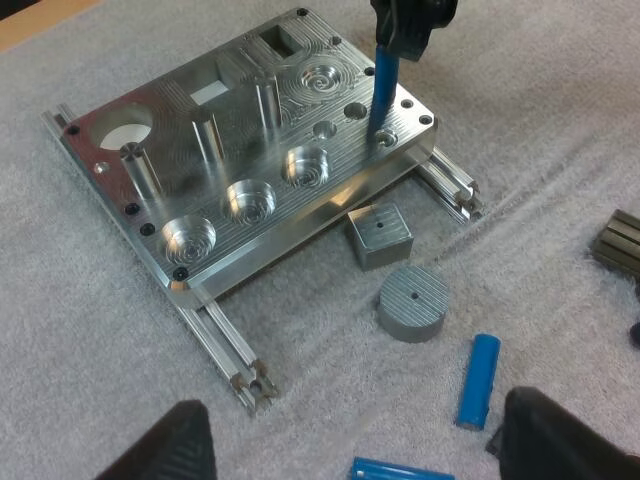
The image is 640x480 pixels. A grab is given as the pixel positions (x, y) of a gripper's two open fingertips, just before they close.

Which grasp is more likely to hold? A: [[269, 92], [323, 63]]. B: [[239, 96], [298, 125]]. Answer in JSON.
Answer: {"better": "B", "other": "finger_hits_object"}

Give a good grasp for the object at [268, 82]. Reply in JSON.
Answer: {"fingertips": [[240, 126], [296, 95]]}

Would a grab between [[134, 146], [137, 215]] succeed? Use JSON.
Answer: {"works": true}

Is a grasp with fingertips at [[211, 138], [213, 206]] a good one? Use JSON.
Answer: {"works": false, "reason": "misses"}

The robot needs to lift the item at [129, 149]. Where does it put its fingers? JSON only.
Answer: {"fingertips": [[117, 189], [169, 168]]}

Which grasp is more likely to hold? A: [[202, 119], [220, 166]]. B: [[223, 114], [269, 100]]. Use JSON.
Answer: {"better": "A", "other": "misses"}

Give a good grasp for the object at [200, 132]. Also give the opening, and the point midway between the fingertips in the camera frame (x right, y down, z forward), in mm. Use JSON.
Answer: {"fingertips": [[185, 149], [234, 137]], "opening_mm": 37, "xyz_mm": [-91, -80, 452]}

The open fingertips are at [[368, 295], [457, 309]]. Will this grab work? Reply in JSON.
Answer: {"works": true}

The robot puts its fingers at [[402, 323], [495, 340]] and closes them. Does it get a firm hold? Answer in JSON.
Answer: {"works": false, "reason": "finger_hits_object"}

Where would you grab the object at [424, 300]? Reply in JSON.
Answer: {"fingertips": [[365, 297], [459, 318]]}

